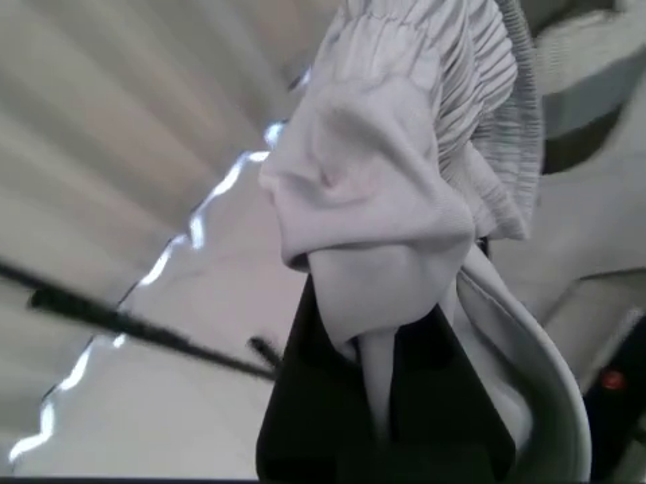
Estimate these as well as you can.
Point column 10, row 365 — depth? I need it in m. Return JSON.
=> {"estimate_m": 1.288}
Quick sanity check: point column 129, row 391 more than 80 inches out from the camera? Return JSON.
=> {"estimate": false}
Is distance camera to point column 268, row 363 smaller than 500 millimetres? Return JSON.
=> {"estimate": false}
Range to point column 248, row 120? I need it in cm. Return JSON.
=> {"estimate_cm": 142.8}
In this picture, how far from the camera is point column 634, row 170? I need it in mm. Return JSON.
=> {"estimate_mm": 1051}
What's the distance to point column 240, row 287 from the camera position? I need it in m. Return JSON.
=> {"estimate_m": 1.347}
